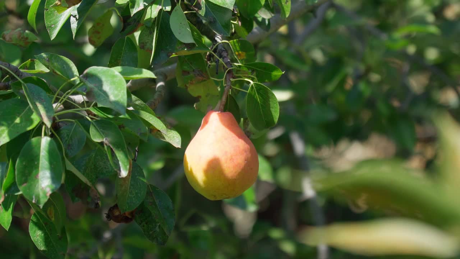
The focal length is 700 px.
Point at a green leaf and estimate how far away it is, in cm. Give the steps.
Position in the image: (39, 169)
Edge pixels: (37, 203), (44, 136)
Span in pixels = √((44 - 37)² + (203 - 136)²) = 67 px
Actual span ≈ 6.2 cm
Distance = focal length × actual span / span in pixels = 700 × 6.2 / 67 = 64.8 cm
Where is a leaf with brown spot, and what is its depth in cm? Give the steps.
Position in the image: (100, 29)
Edge pixels: (92, 45), (111, 9)
Span in pixels = √((111 - 92)² + (45 - 9)²) = 41 px
Actual span ≈ 5.0 cm
Distance = focal length × actual span / span in pixels = 700 × 5.0 / 41 = 85.4 cm
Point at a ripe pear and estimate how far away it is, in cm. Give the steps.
Position in the image: (220, 158)
Edge pixels: (216, 111), (224, 198)
Span in pixels = √((224 - 216)² + (198 - 111)²) = 87 px
Actual span ≈ 8.9 cm
Distance = focal length × actual span / span in pixels = 700 × 8.9 / 87 = 71.6 cm
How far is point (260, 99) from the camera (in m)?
0.75
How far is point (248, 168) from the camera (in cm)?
71.2
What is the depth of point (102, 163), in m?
0.73
